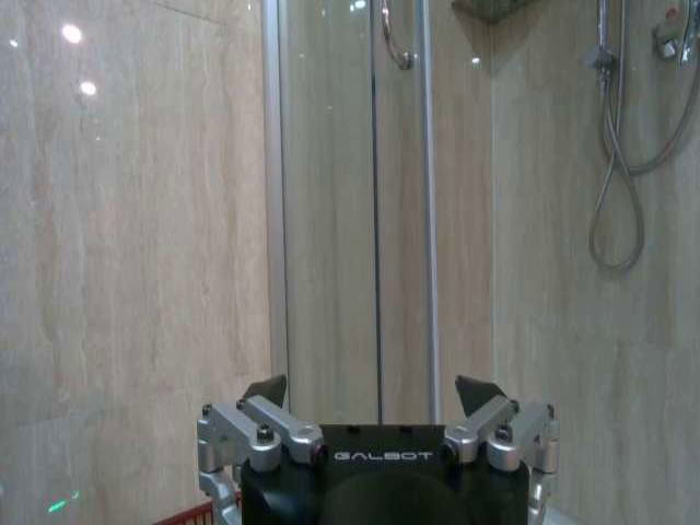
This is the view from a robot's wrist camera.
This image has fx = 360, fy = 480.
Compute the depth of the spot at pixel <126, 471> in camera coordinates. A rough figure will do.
70 centimeters

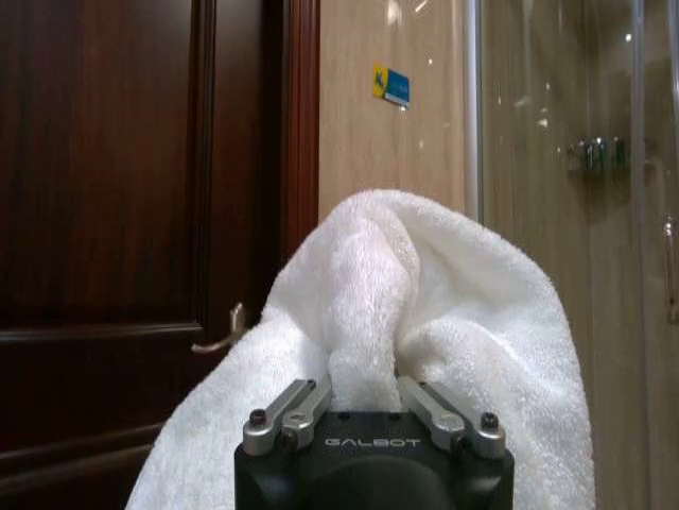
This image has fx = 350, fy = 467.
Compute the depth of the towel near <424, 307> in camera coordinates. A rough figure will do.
19 centimeters

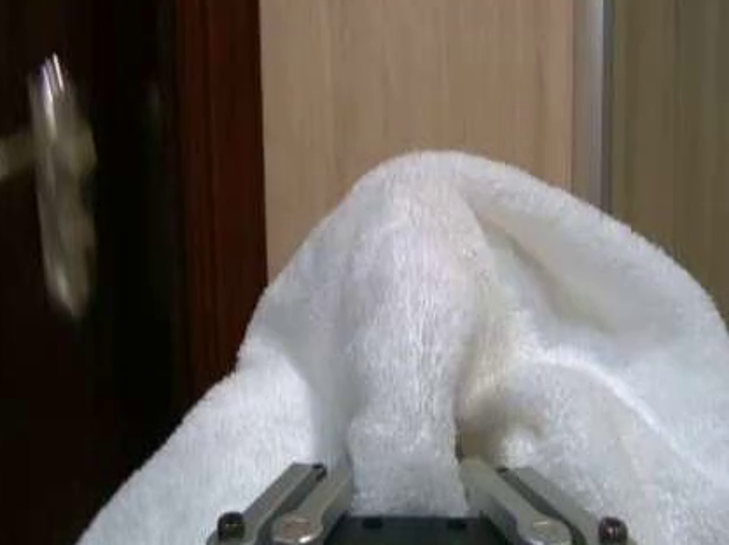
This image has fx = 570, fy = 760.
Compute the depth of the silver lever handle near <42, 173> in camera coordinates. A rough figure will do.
47 centimeters

